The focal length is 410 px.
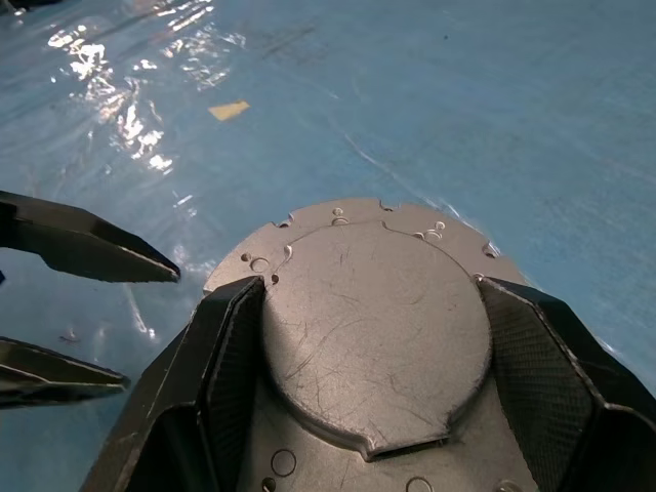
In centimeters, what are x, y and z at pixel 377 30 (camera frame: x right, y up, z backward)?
(4.5, 17.7, -32.6)

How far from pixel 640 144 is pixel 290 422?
199 millimetres

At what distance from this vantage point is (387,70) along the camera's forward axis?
11.04 inches

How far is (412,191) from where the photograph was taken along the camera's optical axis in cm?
20.2

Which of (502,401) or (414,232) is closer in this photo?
(502,401)

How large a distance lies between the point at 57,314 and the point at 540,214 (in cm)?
24.2

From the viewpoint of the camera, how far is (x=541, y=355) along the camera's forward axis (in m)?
0.072

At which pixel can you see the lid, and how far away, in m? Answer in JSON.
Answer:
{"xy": [375, 329], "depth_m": 0.089}

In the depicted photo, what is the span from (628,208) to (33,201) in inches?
8.94

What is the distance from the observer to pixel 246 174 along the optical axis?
24.8 cm

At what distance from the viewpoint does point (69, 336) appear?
0.202 metres

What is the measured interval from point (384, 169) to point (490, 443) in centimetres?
15.9

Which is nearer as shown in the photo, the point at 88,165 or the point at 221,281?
the point at 221,281

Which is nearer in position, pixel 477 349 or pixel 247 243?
pixel 477 349

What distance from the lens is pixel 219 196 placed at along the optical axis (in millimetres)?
241

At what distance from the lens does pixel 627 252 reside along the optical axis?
0.153 metres

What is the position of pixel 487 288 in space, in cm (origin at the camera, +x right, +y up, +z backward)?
(3.9, -0.9, -9.4)

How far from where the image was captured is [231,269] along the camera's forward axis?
0.108 meters
